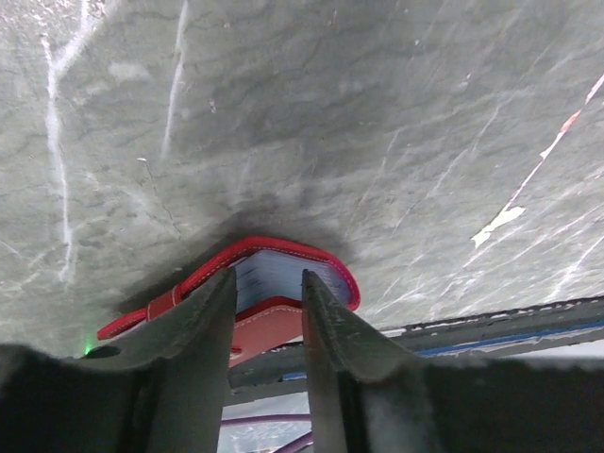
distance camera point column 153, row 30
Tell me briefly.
Roughly 3.7in from the viewpoint.
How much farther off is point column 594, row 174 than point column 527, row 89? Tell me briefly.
Depth difference is 1.9in.
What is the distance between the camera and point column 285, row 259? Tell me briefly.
Looks like 6.6in.
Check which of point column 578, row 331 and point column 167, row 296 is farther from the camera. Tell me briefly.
Farther: point column 578, row 331
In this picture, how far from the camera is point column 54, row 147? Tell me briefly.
Estimated at 4.5in.
